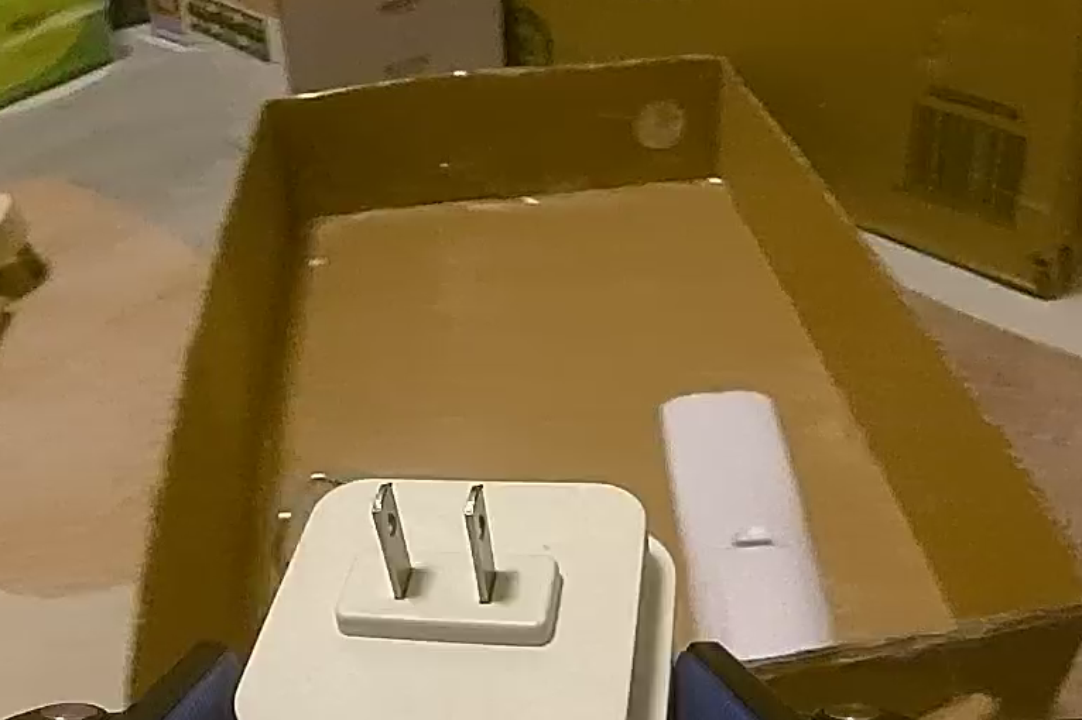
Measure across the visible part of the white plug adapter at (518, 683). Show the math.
Actual size ≈ 5.2 cm
Opposite edges: (247, 663), (668, 695)
Apparent size = √((668 − 247)² + (695 − 663)²) = 422 px
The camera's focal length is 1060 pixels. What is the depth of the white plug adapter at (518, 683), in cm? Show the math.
Depth = focal length × actual size / apparent size = 1060 × 5.2 / 422 = 13.1 cm
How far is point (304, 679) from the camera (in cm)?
12.4
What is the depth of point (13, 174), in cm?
59.0
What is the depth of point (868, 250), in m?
0.32
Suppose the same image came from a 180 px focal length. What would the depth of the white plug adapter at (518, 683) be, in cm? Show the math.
Depth = focal length × actual size / apparent size = 180 × 5.2 / 422 = 2.2 cm
